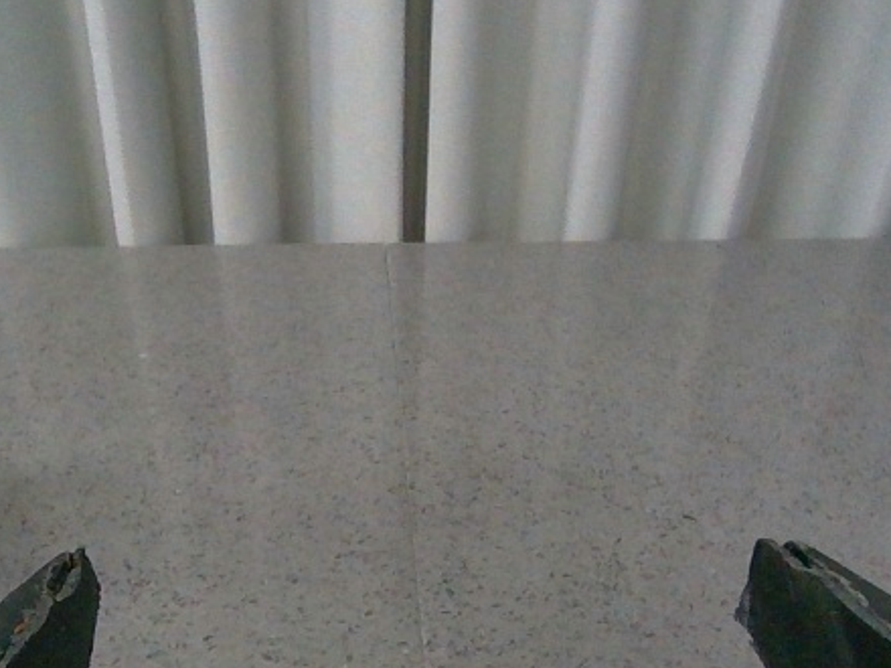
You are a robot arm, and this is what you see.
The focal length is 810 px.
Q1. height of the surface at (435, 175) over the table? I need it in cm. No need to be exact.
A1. 5 centimetres

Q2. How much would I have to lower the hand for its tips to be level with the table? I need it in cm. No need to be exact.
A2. 16 centimetres

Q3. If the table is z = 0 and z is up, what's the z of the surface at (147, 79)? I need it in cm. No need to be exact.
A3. 12 centimetres

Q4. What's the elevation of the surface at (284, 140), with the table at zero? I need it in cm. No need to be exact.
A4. 7 centimetres

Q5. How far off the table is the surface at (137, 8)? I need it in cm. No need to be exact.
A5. 17 centimetres

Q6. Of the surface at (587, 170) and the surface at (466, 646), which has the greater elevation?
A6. the surface at (587, 170)

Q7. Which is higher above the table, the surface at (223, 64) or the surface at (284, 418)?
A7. the surface at (223, 64)

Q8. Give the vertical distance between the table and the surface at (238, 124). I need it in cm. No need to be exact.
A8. 9 centimetres

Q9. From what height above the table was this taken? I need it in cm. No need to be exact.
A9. 23 centimetres

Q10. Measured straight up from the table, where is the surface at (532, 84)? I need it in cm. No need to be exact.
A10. 12 centimetres

